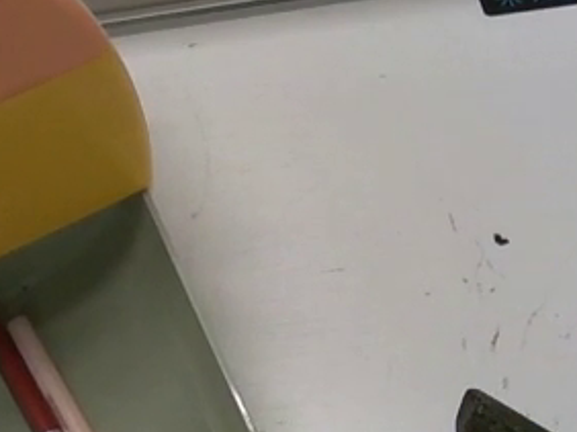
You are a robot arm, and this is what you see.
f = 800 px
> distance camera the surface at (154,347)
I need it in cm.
39.4 centimetres.
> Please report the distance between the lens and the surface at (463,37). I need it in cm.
57.7 centimetres.
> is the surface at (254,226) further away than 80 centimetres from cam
No.
